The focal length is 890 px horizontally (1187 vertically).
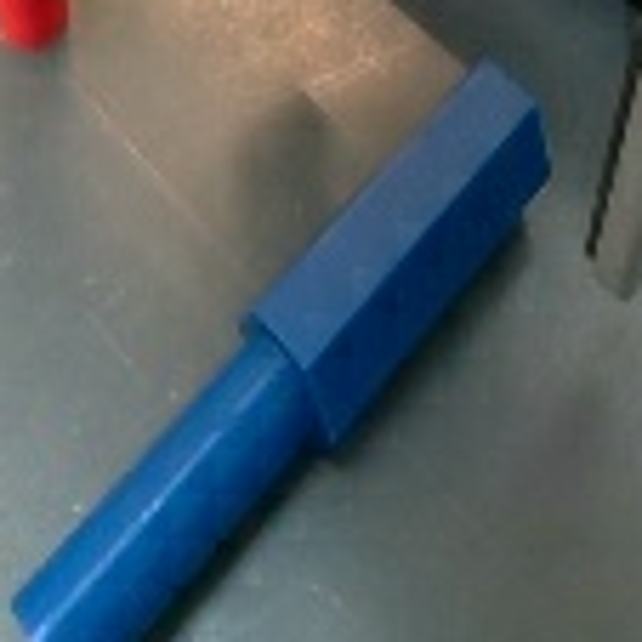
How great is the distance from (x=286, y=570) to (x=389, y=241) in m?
0.041

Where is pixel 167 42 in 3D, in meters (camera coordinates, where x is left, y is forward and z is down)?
(0.032, 0.185, -0.044)

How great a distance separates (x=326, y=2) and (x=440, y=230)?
0.212 feet

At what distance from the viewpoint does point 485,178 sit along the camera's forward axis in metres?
0.145

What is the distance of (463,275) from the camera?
0.479 ft

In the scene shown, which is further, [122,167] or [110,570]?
[122,167]

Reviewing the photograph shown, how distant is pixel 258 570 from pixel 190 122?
0.070 m

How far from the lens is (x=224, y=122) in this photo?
0.576 ft

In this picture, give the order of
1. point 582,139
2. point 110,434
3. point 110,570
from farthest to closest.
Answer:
point 582,139 → point 110,434 → point 110,570

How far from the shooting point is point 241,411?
0.132 m

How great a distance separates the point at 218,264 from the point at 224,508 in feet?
0.140

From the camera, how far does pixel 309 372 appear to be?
0.131 meters

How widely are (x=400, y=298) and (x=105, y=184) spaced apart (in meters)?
0.064

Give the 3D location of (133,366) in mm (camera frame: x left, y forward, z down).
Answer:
(32, 155, 6)

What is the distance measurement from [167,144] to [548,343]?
7.8cm

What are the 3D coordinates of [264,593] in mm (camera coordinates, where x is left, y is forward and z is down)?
(8, 139, 31)

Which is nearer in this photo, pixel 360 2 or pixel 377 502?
pixel 377 502

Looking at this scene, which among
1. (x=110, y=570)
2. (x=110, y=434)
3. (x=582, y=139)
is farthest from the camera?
(x=582, y=139)

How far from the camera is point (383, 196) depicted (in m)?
0.142

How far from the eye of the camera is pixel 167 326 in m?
0.158

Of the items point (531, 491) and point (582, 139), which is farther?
point (582, 139)

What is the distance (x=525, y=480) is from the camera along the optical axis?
14.4cm

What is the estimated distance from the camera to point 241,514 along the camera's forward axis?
0.133m
